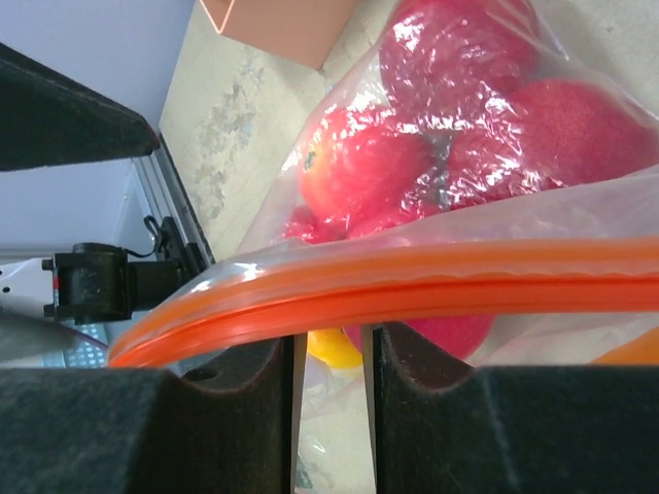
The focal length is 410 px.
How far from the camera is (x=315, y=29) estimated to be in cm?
30.2

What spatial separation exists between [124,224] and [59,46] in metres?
0.319

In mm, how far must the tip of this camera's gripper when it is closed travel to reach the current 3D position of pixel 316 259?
54

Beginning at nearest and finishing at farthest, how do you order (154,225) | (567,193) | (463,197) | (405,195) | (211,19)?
(567,193) → (463,197) → (405,195) → (211,19) → (154,225)

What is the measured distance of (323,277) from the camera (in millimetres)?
93

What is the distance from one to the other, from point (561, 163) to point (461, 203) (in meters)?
0.038

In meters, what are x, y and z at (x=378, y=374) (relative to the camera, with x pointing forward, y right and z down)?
(0.094, 0.010, 0.028)

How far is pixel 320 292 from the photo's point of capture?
0.091 m

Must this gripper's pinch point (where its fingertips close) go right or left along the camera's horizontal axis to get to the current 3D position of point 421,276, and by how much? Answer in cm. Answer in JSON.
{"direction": "right", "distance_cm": 2.0}

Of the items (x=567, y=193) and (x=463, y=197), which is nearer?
(x=567, y=193)

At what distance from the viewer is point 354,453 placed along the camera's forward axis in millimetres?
307

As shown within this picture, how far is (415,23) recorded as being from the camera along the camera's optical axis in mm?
180

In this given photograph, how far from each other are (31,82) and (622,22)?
230mm

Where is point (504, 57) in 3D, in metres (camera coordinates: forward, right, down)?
(0.161, 0.068, -0.079)

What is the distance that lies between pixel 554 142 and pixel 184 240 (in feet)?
1.571

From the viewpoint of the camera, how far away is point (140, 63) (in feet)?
1.917

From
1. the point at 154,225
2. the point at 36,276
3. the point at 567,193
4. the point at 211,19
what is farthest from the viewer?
the point at 154,225

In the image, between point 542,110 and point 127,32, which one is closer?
point 542,110

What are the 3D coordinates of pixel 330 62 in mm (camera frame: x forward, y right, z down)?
(326, -5, -154)

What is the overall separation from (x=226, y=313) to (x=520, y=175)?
0.377ft

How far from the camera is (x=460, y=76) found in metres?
0.168

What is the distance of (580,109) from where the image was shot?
0.144 m

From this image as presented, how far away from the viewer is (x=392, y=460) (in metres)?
0.074

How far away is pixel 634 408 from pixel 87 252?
49.4 centimetres

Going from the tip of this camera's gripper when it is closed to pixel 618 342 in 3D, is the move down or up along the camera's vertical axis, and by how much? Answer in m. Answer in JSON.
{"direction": "down", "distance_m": 0.024}

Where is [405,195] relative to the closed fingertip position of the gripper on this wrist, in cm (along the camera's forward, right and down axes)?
(3.5, 3.3, -4.2)

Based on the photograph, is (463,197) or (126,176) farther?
(126,176)
